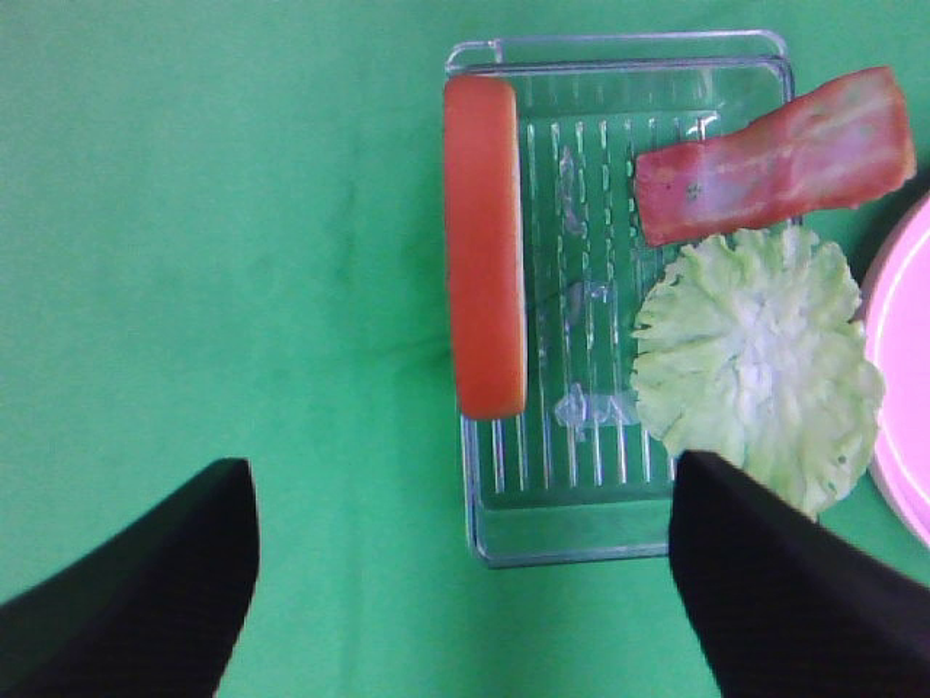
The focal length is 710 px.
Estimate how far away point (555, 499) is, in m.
0.319
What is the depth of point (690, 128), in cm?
32.7
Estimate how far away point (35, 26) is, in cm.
30.7
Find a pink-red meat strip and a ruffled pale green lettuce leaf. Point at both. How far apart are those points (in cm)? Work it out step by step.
Pink-red meat strip: at (779, 153), depth ≈ 28.3 cm
Ruffled pale green lettuce leaf: at (756, 365), depth ≈ 30.0 cm
Gap in the image plane ≈ 8.4 cm
Depth gap = 30.0 - 28.3 = 1.7 cm
Distance = √(gap in the image plane² + depth gap²) = √(8.4² + 1.7²) = 8.6 cm
